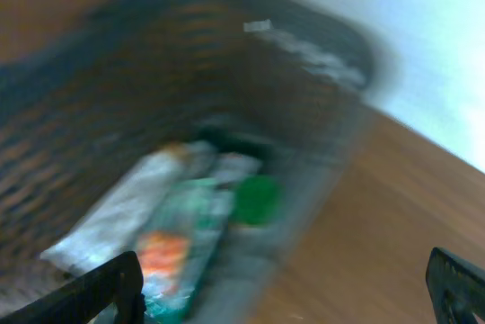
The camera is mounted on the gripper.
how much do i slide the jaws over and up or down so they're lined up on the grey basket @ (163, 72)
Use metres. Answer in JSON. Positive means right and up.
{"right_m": -0.177, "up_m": 0.005}

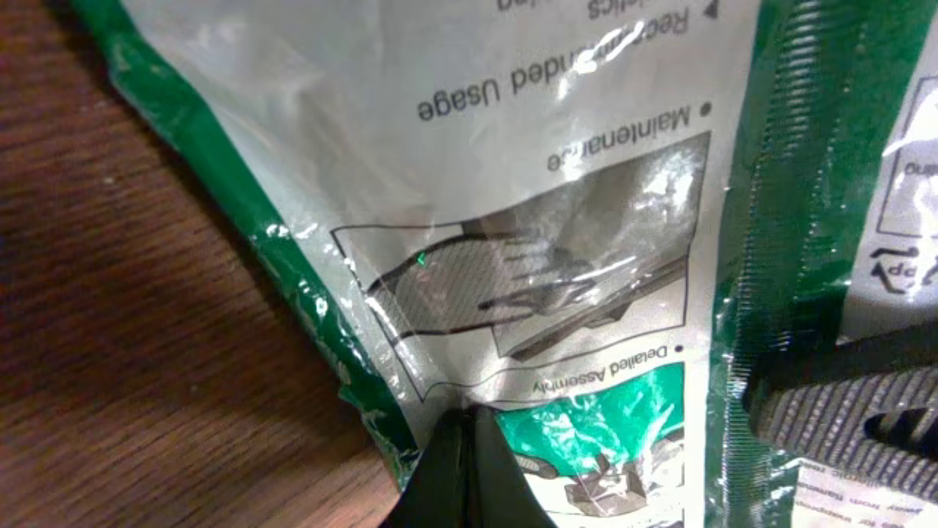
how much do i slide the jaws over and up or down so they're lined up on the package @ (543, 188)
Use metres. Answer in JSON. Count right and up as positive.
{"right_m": 0.014, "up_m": 0.047}

